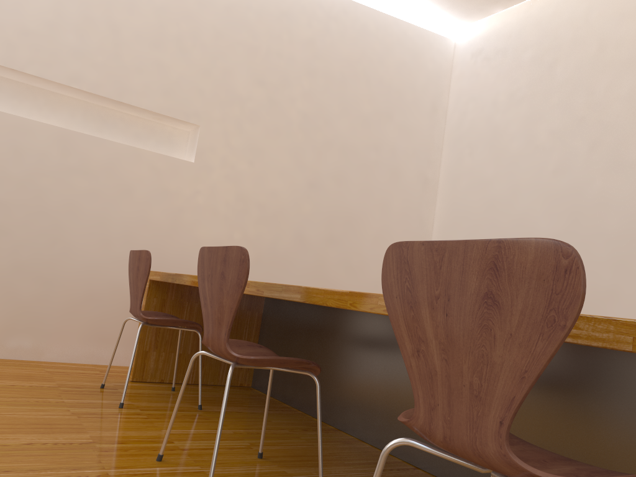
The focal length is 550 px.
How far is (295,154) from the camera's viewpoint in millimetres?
4160

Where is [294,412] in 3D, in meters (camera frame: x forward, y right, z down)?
(2.82, -0.12, 0.89)

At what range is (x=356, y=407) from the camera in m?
2.48

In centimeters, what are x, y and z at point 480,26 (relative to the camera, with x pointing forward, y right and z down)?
(485, 143, -187)

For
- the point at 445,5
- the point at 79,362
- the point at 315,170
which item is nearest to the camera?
the point at 79,362

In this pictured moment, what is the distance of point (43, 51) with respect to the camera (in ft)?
10.7

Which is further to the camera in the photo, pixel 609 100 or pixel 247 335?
pixel 609 100

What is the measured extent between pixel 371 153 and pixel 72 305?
8.31 ft

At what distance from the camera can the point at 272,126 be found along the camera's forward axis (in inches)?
160

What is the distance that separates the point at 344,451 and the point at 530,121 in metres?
3.06

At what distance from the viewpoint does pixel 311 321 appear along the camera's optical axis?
2.92m

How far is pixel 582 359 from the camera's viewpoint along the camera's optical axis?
5.35 ft

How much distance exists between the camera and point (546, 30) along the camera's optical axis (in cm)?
423

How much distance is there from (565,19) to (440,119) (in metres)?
1.27

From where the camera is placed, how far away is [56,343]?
3.26m

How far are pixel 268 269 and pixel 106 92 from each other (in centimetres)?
159

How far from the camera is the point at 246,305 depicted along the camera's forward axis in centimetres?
335

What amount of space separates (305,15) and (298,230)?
165 cm

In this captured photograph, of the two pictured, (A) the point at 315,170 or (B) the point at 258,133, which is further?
(A) the point at 315,170

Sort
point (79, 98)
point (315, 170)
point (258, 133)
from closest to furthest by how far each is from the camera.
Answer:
point (79, 98), point (258, 133), point (315, 170)

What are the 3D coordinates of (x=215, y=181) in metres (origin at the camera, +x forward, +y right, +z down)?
(3.81, -0.71, -0.39)

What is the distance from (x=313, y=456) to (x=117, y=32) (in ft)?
9.35
